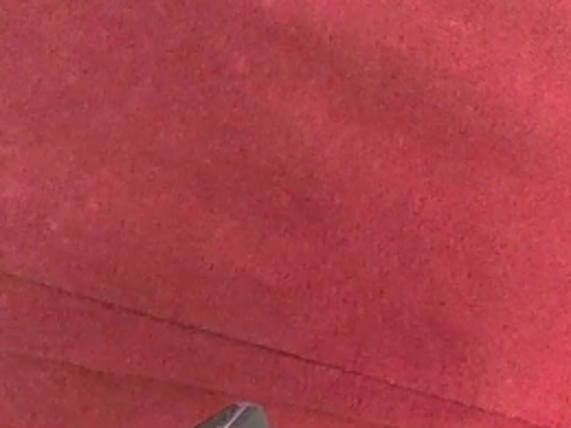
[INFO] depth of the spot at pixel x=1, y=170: 6.5 in
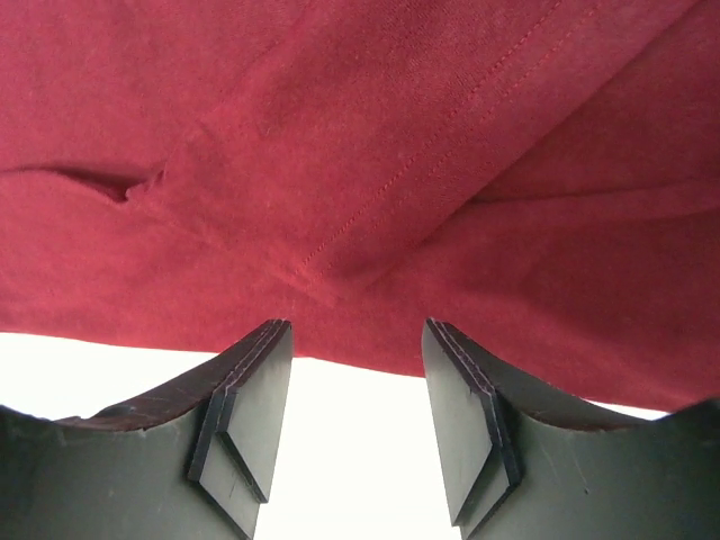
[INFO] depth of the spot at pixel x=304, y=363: 8.8 in
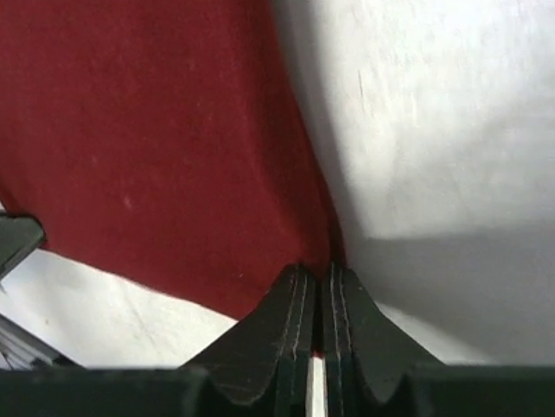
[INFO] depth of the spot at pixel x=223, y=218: 6.6 in
